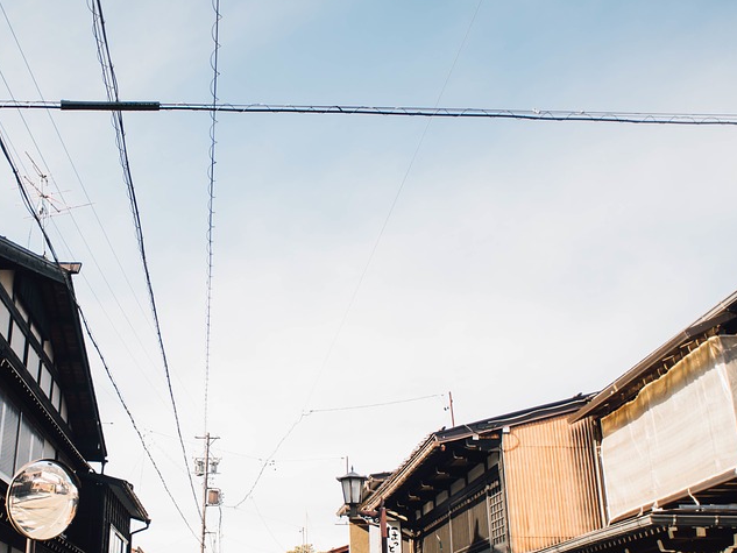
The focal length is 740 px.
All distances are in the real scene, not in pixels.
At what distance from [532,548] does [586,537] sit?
4650mm

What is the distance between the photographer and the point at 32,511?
7.16 meters

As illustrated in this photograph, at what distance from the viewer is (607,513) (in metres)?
17.8

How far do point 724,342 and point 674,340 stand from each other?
0.84 metres

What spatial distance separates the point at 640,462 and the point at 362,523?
14286 mm

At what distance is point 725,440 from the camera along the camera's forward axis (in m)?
13.1

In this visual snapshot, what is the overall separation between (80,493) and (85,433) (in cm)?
312

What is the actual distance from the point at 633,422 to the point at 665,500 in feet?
7.44

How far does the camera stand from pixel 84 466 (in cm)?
2200

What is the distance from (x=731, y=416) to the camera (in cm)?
1297

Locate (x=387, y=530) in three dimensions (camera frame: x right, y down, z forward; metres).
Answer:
(0.40, 6.46, 18.76)

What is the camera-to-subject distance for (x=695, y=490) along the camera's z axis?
13.7 meters

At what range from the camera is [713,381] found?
13.6m

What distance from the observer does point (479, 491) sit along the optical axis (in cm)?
2021

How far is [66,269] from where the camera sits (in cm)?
1670

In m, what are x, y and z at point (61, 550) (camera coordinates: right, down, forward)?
(-7.59, 6.80, 16.90)

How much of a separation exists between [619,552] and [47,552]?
1226 centimetres

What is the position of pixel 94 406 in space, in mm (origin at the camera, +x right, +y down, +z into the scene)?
(-8138, 3884, 20779)
